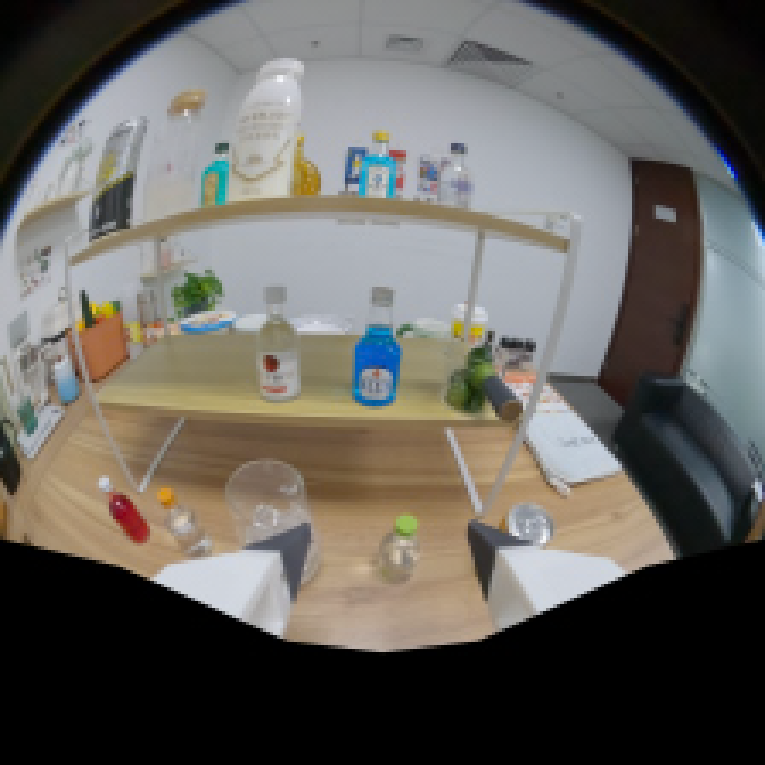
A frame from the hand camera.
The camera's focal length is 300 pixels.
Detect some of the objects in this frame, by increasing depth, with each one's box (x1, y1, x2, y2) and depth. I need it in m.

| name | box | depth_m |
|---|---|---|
| bottle with orange cap | [157, 488, 212, 557] | 0.219 |
| small jar with green lid | [379, 516, 420, 581] | 0.226 |
| clear liquor bottle | [256, 287, 301, 403] | 0.228 |
| clear liquor bottle | [352, 287, 400, 406] | 0.238 |
| clear glass bowl | [225, 458, 321, 584] | 0.241 |
| clear liquor bottle | [359, 130, 396, 198] | 0.249 |
| clear liquor bottle | [441, 143, 475, 208] | 0.254 |
| two-tier shelf rack | [65, 195, 581, 512] | 0.277 |
| green potted plant | [171, 270, 222, 318] | 1.216 |

